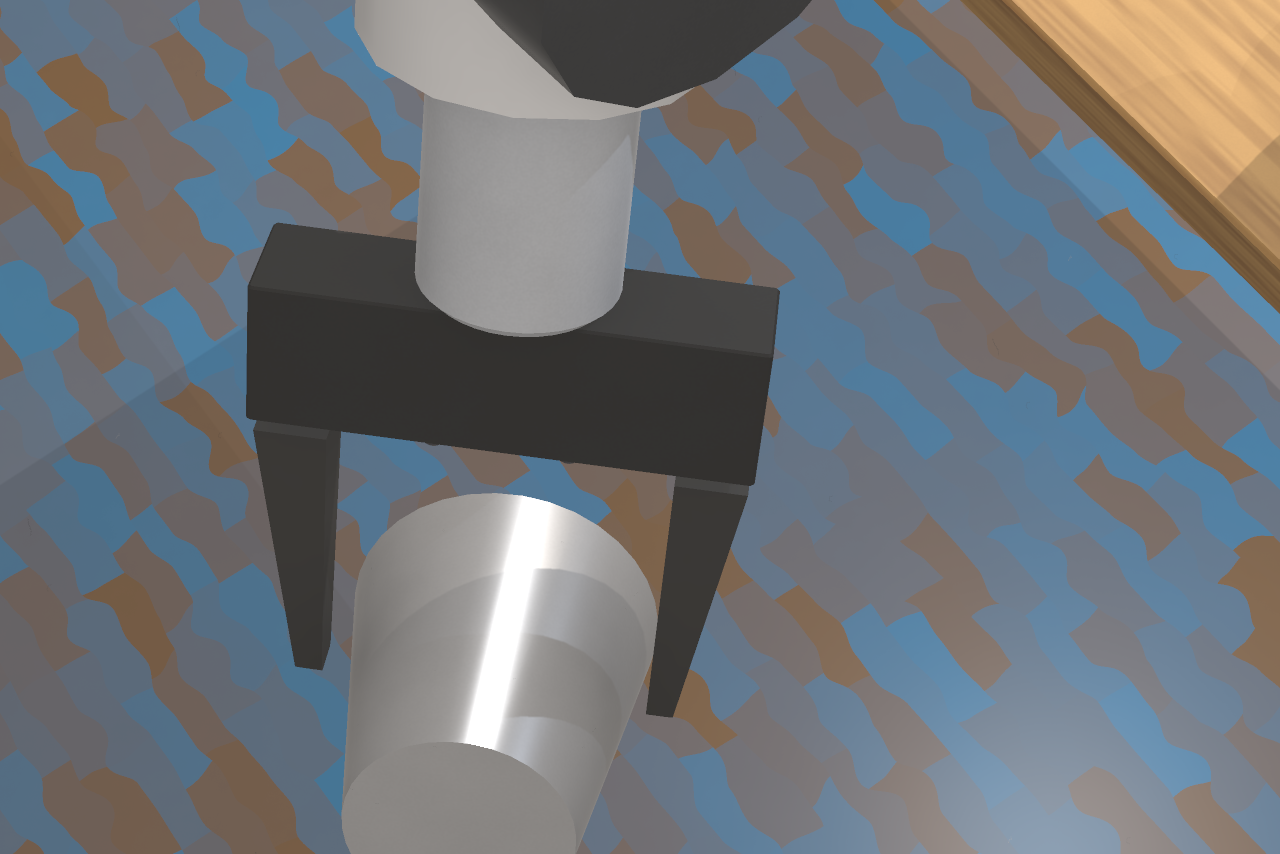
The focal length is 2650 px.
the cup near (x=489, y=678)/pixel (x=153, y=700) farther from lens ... pixel (x=153, y=700)
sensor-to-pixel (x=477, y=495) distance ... 74.0 cm
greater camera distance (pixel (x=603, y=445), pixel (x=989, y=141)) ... pixel (x=989, y=141)
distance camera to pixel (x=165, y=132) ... 212.0 cm
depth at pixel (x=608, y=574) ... 73.5 cm
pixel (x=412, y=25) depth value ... 57.4 cm
